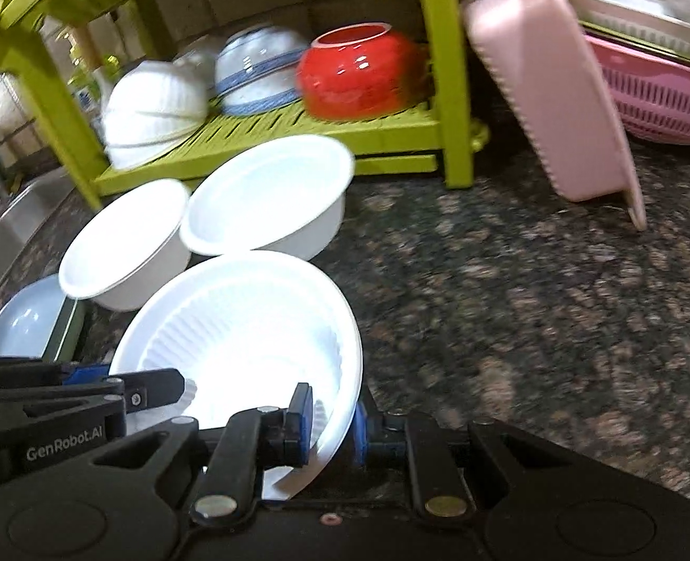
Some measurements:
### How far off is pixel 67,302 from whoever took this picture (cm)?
Approx. 27.4 centimetres.

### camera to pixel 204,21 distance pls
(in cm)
Approx. 49.8 centimetres.

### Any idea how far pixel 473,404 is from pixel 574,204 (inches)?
Approx. 7.5 inches.

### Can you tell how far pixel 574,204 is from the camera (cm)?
Approx. 27.3 centimetres.

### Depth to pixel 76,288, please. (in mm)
Approx. 246 millimetres.

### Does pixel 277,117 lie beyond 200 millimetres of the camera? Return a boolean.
True

